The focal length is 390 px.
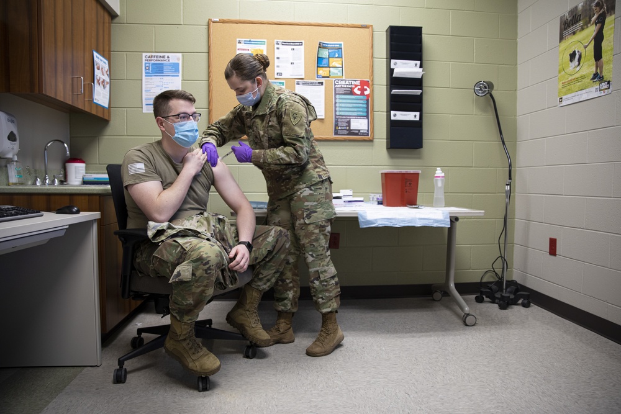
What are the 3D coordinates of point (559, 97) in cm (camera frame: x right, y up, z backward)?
(157, 69, -244)

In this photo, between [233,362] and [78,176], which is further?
[78,176]

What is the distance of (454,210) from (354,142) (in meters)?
0.86

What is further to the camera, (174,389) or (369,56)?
(369,56)

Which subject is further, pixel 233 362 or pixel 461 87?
pixel 461 87

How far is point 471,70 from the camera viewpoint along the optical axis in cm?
283

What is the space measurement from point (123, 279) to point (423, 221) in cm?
154

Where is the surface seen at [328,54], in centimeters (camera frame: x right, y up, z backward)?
(13, 105, -267)

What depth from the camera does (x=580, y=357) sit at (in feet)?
6.01

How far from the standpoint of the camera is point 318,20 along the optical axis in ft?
8.79

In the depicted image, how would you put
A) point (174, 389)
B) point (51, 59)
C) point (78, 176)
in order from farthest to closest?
1. point (78, 176)
2. point (51, 59)
3. point (174, 389)

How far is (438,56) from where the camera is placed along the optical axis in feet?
9.18

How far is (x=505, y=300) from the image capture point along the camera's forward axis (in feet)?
8.48

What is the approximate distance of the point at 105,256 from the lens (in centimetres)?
192

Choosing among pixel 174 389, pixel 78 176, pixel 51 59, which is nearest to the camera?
pixel 174 389

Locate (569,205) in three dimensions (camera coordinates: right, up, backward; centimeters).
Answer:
(159, 1, -238)

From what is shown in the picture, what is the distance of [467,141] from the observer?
9.35 ft

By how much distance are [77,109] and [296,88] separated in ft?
4.57

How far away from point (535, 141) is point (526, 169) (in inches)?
8.3

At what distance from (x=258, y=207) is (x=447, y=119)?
1.53m

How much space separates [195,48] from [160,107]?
1096 millimetres

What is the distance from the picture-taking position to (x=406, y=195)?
245cm

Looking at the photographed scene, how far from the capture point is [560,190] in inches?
96.4
